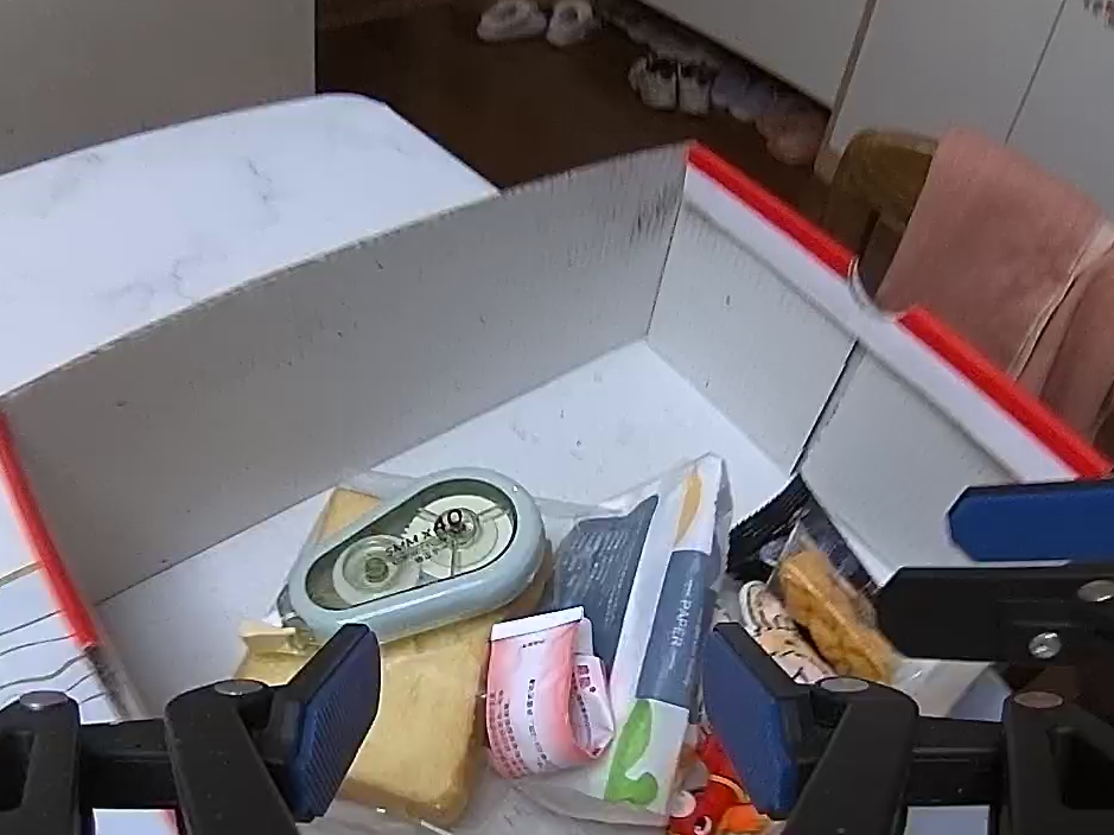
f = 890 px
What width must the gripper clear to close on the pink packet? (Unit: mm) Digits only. 34
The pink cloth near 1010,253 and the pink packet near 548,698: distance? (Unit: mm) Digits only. 487
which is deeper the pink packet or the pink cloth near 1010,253 pink cloth
